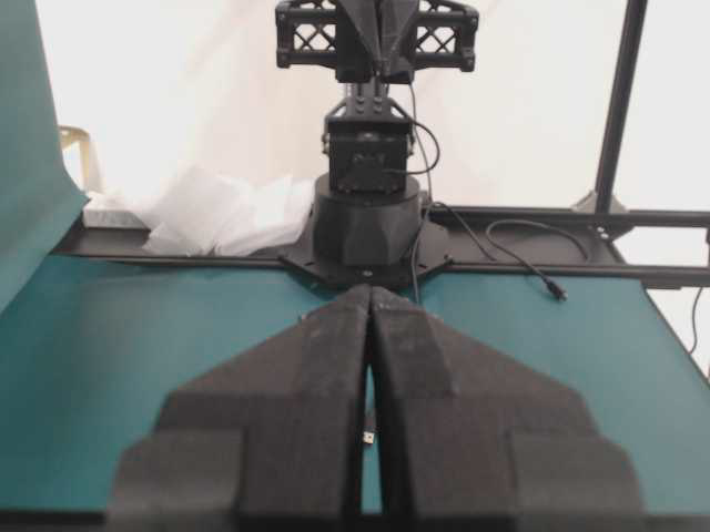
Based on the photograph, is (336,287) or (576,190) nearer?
(336,287)

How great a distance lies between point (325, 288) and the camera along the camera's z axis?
72.5 centimetres

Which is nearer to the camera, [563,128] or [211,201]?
[211,201]

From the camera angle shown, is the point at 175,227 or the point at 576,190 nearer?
the point at 175,227

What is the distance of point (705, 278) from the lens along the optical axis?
0.757 m

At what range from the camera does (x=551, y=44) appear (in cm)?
103.6

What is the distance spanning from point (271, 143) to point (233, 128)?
0.064 m

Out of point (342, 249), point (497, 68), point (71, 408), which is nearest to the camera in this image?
point (71, 408)

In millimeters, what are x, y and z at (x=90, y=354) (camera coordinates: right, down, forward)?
(-225, 82, 630)

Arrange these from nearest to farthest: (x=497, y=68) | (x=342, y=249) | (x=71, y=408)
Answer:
1. (x=71, y=408)
2. (x=342, y=249)
3. (x=497, y=68)

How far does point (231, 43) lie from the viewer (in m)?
1.050

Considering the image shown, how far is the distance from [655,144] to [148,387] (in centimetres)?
88.8

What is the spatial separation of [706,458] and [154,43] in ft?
2.964

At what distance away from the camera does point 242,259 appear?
775 mm

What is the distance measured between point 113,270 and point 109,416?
23.8cm

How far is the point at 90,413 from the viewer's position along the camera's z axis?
56.2cm

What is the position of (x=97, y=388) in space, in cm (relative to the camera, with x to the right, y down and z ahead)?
(-20.5, 10.6, 58.9)

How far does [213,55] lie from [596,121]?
1.948 ft

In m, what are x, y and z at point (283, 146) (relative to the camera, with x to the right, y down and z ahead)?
(-0.094, -0.184, 1.129)

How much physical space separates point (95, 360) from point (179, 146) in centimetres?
58.8

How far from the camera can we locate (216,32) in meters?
1.042

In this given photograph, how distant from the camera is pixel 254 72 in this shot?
1.071m

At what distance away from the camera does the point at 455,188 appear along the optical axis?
1160 millimetres
